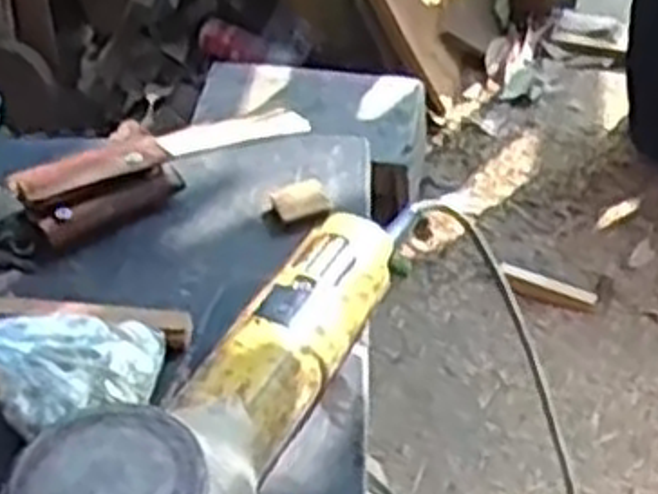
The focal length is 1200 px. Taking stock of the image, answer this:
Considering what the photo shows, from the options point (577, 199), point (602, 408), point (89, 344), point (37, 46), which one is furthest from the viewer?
point (37, 46)

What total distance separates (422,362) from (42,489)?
1319mm

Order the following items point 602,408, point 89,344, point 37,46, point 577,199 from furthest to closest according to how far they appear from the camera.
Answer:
point 37,46, point 577,199, point 602,408, point 89,344

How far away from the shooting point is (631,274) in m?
1.952

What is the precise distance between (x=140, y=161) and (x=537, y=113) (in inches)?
56.67

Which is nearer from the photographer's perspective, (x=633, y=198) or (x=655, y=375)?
(x=655, y=375)

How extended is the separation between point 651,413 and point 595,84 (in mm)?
728

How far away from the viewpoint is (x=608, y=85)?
7.297 ft

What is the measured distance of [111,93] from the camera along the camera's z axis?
7.258 ft

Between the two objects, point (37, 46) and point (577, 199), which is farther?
point (37, 46)

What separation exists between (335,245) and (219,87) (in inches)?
52.15

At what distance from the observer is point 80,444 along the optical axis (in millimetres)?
581

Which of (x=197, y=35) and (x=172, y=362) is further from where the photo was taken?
(x=197, y=35)

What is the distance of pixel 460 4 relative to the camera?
7.320 ft

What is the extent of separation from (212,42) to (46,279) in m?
1.479

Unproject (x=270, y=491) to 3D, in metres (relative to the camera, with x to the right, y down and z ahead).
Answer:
(-0.033, 0.137, 0.675)

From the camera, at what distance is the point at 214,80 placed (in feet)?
6.590

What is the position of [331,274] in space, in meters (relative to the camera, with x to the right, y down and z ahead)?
(0.002, 0.016, 0.711)

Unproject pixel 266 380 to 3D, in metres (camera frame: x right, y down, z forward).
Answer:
(-0.034, 0.073, 0.658)

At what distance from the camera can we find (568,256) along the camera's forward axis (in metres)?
1.982

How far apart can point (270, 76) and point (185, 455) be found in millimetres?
1455

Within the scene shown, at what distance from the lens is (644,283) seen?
6.349ft

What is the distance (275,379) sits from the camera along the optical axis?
2.169 ft
